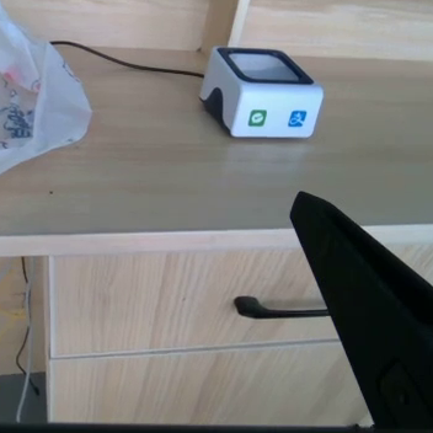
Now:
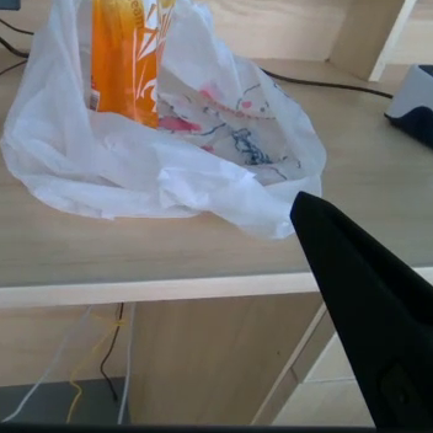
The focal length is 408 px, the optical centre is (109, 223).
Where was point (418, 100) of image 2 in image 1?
[215, 81]
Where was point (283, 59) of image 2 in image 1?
[152, 49]
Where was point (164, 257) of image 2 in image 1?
out of view
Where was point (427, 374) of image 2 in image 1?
on the gripper
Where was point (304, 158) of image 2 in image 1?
[34, 131]
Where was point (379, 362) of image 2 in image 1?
on the gripper
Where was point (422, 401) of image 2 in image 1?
on the gripper
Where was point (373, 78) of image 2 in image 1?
hidden
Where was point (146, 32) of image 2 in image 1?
out of view
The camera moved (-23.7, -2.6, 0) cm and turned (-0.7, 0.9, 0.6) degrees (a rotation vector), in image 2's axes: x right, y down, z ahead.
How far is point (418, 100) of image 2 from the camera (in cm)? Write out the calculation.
In image 1: (215, 81)
Lens distortion: small
With the camera's turn undone = (215, 81) rotated by (0.7, -0.9, -0.6) degrees = (207, 75)
Disparity in x = 207 - 418 = -211 px
Pixels from centre = 207 - 109 = 98 px
Depth = (focal length * move right - pixels from centre * move ahead) / disparity = (408 * (-23.7) - 98 * 0) / (-211) = (-9669.6 - 0) / (-211) = -9669.6 / (-211) = 45.8 cm
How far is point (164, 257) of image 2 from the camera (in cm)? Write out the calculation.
In image 1: out of view, so can't triangulate
Depth by eye ≈ 27.7 cm
